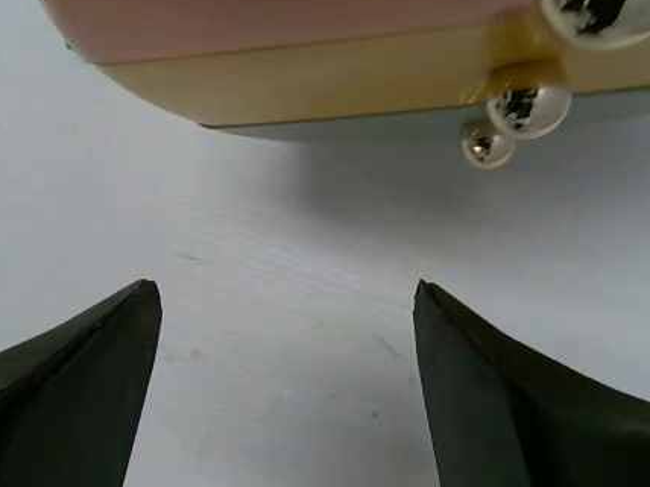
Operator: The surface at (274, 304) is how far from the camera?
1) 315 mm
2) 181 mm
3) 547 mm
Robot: 1
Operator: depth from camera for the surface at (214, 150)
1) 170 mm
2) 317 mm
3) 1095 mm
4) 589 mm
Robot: 2
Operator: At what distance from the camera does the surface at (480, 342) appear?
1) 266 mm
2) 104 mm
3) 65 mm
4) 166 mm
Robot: 2
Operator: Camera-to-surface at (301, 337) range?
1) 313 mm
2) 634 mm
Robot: 1
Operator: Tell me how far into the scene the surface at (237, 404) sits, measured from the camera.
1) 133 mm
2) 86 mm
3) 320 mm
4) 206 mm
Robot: 3
